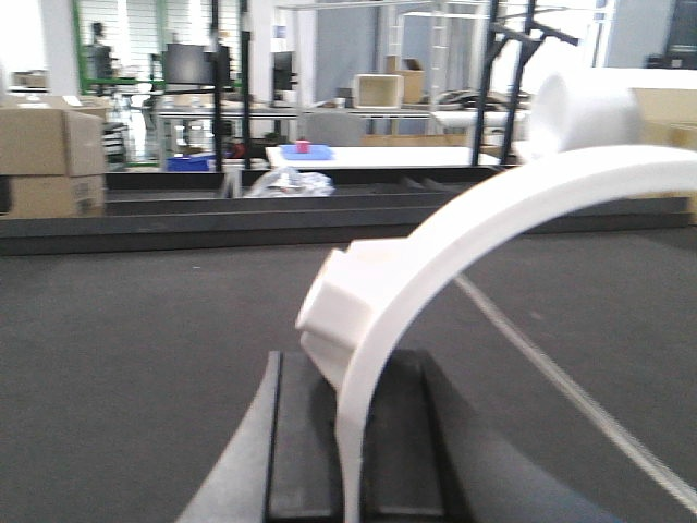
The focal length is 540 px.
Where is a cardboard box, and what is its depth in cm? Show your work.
Position in the image: (45, 142)
Endpoints: (52, 109), (52, 174)
Size in the image = 174 - 109 = 65 px
Real size: about 11.7 cm
Depth = focal length * real size / size in the image = 540 * 11.7 / 65 = 97.2 cm
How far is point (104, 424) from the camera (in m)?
0.61
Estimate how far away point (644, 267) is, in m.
1.10
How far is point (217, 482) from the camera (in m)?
0.08
